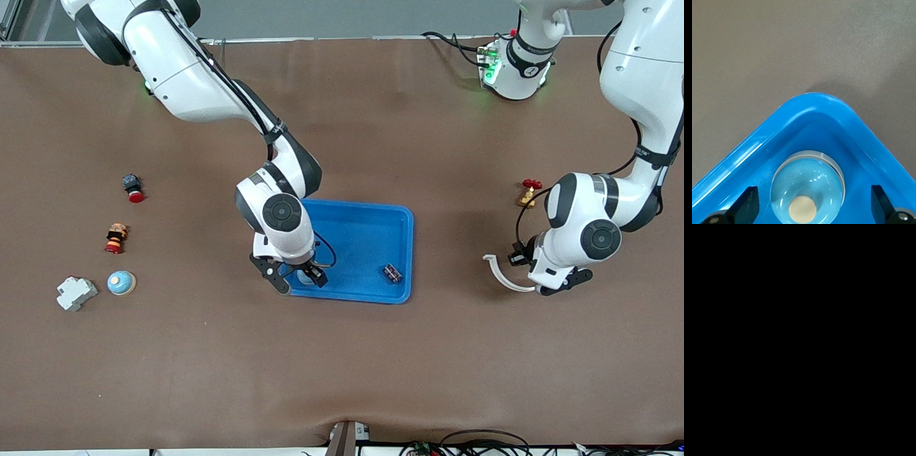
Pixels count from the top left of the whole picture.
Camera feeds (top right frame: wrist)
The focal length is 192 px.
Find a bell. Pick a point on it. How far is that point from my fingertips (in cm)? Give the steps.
Where the fingertips would meet: pixel (814, 189), depth ≈ 16.4 cm
Bell: pixel (807, 198), depth ≈ 13.4 cm
Forward = object depth - fingertip depth = 13.4 - 16.4 = -3.0 cm
Right of the fingertips ≈ -0.3 cm
Down from the fingertips ≈ -0.5 cm
Distance = √(forward² + right² + down²) = √((-3.0)² + (-0.3)² + (-0.5)²) = 3.1 cm
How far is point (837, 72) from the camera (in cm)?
16.8
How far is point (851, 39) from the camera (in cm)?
16.4
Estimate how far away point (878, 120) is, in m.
0.17
